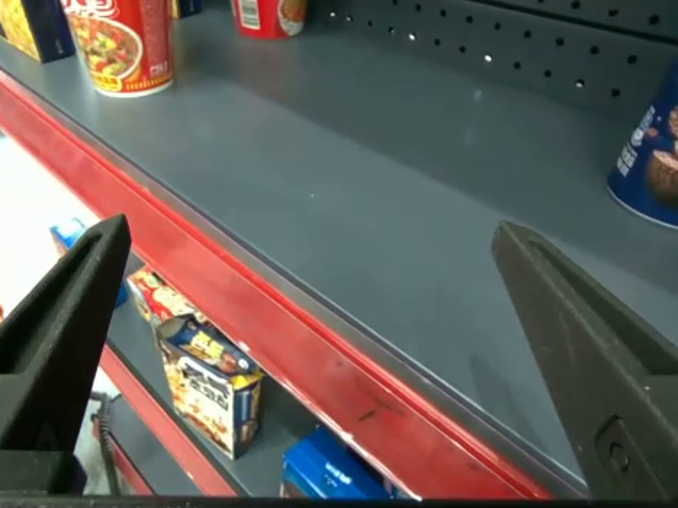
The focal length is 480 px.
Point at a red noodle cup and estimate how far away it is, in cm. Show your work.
Pixel: (116, 13)
Opposite edges: (76, 41), (170, 41)
Apparent size = 170 - 76 = 94 px
Actual size ≈ 7.0 cm
Depth = focal length · actual size / apparent size = 480 · 7.0 / 94 = 35.7 cm
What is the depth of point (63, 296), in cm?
9.6
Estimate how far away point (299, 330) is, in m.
0.251
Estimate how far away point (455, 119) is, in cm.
36.6
